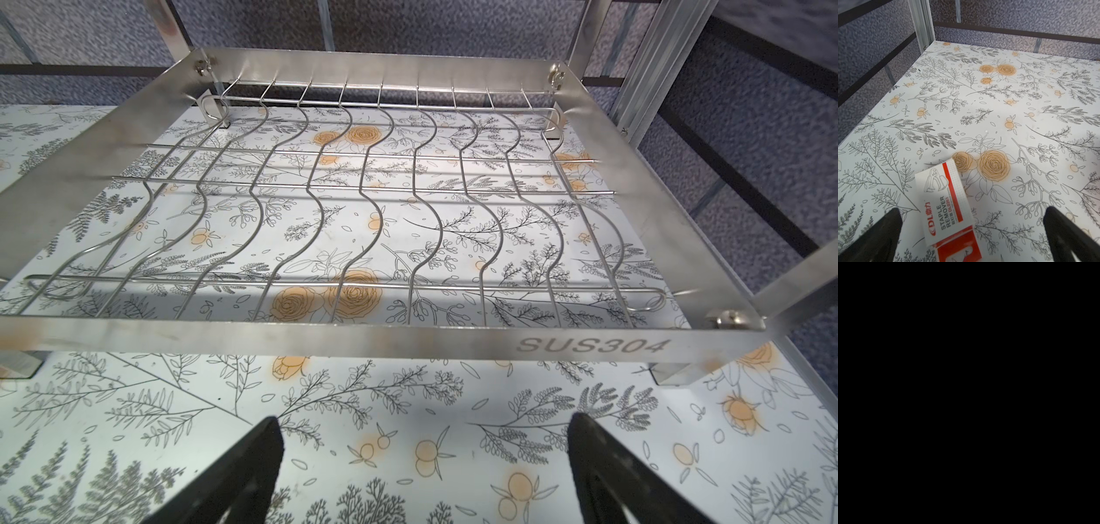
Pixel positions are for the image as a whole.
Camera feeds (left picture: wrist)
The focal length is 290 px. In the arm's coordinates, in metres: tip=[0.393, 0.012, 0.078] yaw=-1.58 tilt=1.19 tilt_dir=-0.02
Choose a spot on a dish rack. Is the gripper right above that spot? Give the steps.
Dish rack: at (594, 344)
Where the gripper would land: (421, 469)
Offset right in the image ≈ 0.079 m
Offset up in the image ≈ 0.039 m
Image right, in the arm's axes = (cos(yaw), sin(yaw)) = (cos(-1.58), sin(-1.58)) = (-0.009, -1.000)
Image up, in the arm's axes = (-sin(yaw), cos(yaw)) = (1.000, -0.009)
Move = offset right * image right + offset up * image up = 0.079 * (-0.009, -1.000) + 0.039 * (1.000, -0.009) = (0.038, -0.079) m
New position = tip + move = (0.393, 0.012) + (0.038, -0.079) = (0.431, -0.067) m
Distance to move = sqrt(0.038^2 + (-0.079)^2) = 0.088 m
Lined up (within 0.02 m)? 0.088 >= 0.02, so no
